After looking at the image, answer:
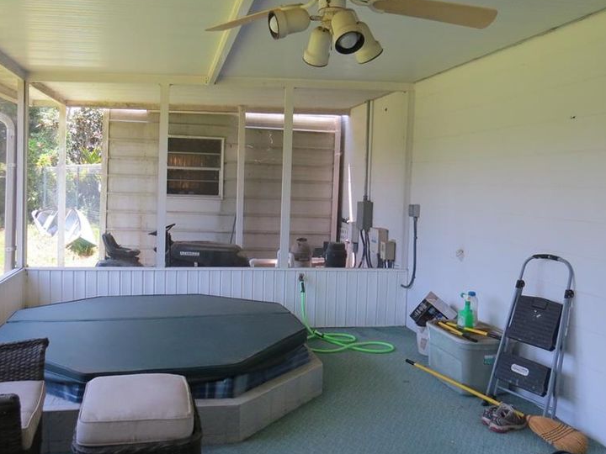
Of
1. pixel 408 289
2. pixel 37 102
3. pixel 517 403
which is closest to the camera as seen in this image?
pixel 517 403

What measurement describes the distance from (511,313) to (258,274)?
2.58m

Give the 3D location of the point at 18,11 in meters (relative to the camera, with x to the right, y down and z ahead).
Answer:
(-1.93, -1.46, 3.30)

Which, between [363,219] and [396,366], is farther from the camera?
[363,219]

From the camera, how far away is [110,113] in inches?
299

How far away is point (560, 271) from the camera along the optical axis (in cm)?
364

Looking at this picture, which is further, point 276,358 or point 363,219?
point 363,219

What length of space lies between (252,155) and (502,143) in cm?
421

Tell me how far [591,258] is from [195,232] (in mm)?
5570

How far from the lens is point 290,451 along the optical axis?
308 cm

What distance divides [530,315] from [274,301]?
8.60ft

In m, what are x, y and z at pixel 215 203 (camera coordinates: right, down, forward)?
(-1.36, -0.37, 7.78)

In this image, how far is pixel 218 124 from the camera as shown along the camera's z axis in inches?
305

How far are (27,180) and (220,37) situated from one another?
2815mm

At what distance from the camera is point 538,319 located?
3.64 metres

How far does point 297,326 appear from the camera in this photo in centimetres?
407

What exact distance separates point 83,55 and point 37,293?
8.03 ft

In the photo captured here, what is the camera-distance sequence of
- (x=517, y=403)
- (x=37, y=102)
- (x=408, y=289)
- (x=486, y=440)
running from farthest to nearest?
(x=37, y=102) > (x=408, y=289) > (x=517, y=403) > (x=486, y=440)

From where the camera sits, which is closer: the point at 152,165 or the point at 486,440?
the point at 486,440

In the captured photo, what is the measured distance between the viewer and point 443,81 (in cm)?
514

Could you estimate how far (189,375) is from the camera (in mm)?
3155

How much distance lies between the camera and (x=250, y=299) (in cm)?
523

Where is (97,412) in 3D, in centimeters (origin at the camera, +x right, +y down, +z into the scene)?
(-94, 84, 229)
